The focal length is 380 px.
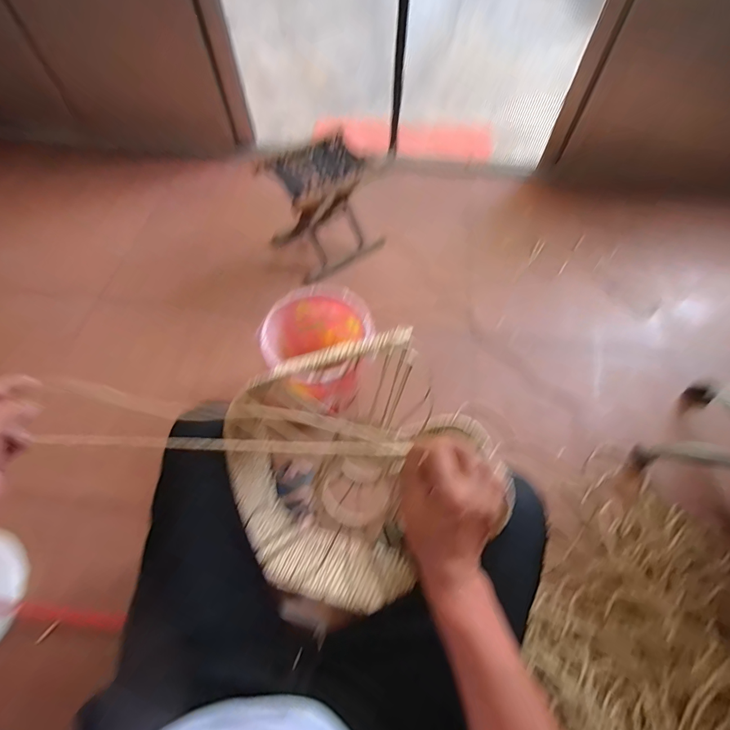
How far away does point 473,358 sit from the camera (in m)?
1.088

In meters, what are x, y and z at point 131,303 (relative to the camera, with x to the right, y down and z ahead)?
(-0.697, -0.184, 1.132)

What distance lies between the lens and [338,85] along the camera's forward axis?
2.179m

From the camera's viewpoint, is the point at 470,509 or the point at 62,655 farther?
the point at 62,655

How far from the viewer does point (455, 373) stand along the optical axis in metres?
1.066

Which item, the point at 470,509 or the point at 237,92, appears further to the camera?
the point at 237,92

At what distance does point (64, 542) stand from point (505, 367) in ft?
3.888

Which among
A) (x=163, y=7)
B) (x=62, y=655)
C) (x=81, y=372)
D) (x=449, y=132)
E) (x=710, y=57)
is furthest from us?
(x=449, y=132)

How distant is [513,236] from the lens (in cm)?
131.0

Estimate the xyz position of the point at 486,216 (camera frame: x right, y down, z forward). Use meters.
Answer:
(0.447, -0.546, 1.390)

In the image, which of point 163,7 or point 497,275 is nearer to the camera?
point 497,275

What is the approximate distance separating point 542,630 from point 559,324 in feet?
2.623

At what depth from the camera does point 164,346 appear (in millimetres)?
1096

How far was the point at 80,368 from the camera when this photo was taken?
101.2cm

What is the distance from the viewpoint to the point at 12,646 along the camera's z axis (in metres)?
0.754

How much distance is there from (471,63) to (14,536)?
9.540 feet

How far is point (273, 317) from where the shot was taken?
882mm

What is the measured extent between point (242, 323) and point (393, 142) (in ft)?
3.371

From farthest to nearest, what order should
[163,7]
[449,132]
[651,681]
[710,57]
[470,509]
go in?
[449,132]
[163,7]
[710,57]
[651,681]
[470,509]

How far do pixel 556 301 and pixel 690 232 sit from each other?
0.723 m

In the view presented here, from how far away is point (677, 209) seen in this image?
4.892 ft

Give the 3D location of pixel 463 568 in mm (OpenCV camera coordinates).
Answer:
(96, 198, 370)

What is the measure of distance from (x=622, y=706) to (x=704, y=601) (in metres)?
0.319
